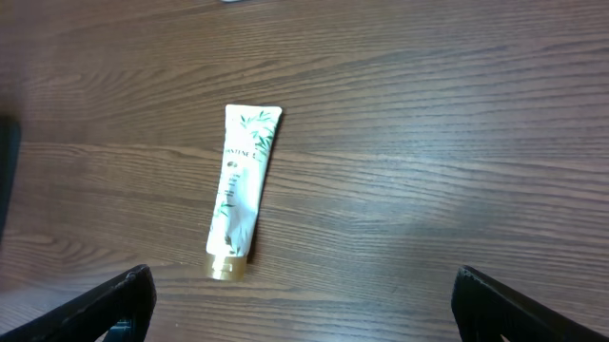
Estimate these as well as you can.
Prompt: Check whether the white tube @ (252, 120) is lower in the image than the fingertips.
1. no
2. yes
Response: 1

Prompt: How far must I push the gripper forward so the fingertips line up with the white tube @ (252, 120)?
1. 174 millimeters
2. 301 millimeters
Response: 2

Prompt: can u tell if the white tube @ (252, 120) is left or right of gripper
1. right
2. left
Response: 2

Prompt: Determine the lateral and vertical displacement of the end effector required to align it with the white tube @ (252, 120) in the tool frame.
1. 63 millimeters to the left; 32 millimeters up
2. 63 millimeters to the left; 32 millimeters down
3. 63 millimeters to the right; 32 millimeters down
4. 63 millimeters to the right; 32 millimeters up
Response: 2

